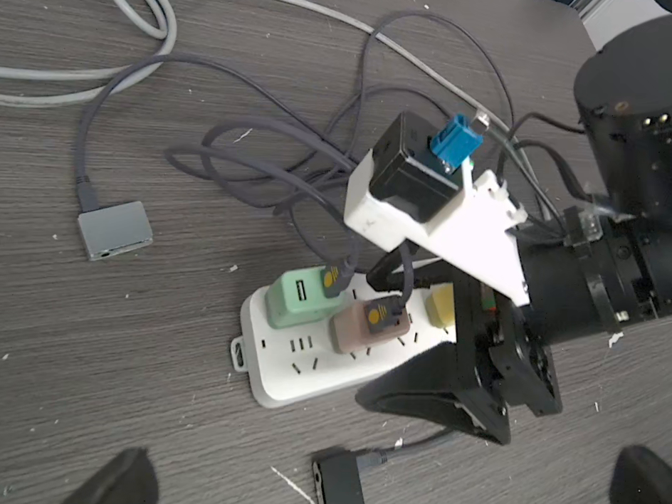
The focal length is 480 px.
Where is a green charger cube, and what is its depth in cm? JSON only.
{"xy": [298, 302], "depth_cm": 29.4}
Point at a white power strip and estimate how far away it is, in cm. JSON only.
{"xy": [293, 364], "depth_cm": 31.3}
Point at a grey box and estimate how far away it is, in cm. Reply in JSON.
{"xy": [117, 231], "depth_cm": 31.8}
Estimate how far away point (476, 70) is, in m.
0.64
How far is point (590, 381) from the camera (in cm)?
49.0
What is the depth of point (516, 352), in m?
0.21
